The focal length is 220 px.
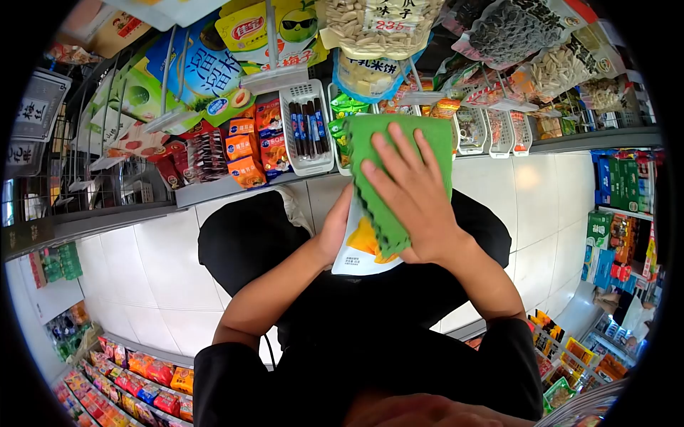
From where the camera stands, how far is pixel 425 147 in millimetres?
221

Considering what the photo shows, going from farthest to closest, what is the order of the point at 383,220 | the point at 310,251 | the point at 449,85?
the point at 449,85 → the point at 310,251 → the point at 383,220

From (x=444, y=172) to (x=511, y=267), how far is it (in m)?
1.034

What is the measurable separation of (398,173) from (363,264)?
13.5 centimetres

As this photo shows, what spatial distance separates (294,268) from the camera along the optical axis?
0.288 meters

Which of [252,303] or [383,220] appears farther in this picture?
[252,303]

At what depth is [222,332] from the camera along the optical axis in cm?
28.7

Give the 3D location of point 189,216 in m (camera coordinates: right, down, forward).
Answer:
(-0.636, 0.002, 0.793)

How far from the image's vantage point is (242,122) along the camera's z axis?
0.601 metres

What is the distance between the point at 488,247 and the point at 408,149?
0.225 m

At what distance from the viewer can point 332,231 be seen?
0.243m

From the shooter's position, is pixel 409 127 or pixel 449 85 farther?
pixel 449 85

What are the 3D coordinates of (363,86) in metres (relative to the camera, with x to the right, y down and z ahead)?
(0.065, -0.312, 0.458)

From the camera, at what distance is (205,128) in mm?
558

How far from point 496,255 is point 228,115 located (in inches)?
22.48

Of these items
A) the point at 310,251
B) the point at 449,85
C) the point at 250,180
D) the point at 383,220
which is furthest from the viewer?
the point at 250,180

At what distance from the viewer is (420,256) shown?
22.9 cm

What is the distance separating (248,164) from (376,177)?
48.1 cm

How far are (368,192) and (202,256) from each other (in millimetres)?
293

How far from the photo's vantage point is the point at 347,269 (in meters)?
0.281

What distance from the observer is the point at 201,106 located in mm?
321

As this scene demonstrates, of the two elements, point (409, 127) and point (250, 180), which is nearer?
point (409, 127)

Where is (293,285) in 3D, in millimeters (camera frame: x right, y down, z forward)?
(-59, 97, 292)
